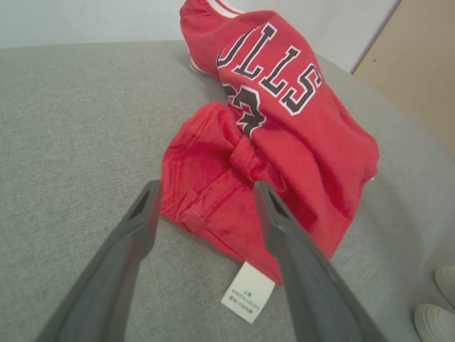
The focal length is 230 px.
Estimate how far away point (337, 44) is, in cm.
98.5
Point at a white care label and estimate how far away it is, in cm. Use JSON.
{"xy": [249, 292], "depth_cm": 15.6}
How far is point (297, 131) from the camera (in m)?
0.188
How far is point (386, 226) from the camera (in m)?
0.235
